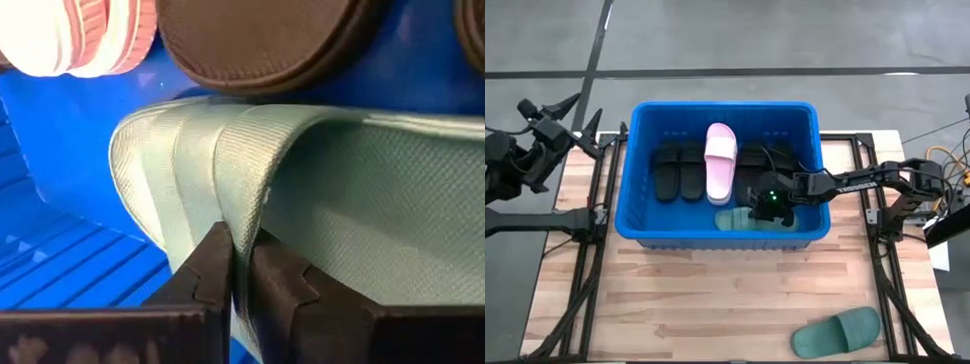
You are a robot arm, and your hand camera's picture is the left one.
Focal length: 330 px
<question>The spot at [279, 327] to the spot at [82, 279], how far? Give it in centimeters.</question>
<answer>22.7cm</answer>
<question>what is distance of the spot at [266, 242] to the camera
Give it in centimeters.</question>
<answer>9.0cm</answer>
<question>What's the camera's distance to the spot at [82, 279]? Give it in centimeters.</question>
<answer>25.0cm</answer>
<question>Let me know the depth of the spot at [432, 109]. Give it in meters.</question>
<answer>0.123m</answer>
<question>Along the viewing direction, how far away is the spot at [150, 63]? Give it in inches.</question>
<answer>7.5in</answer>
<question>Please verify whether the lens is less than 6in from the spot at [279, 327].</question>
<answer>yep</answer>
